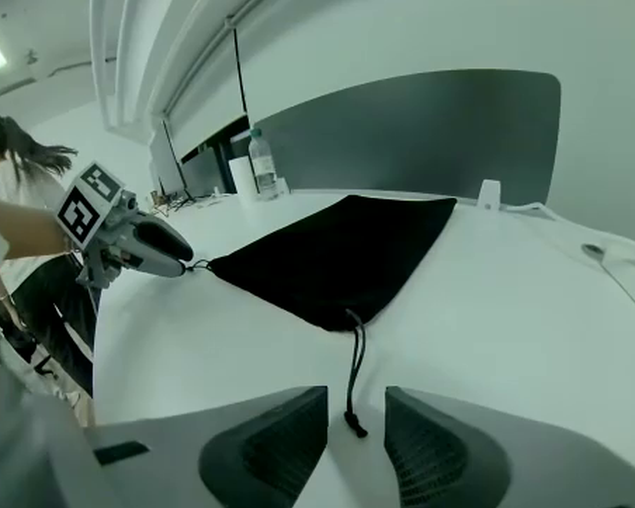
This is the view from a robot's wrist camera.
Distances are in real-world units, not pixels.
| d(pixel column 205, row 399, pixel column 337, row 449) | 4 inches |
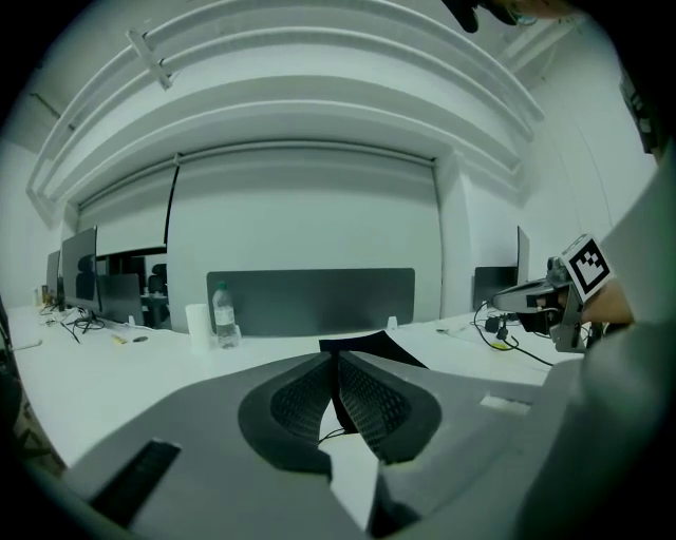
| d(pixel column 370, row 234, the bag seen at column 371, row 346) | 24 inches |
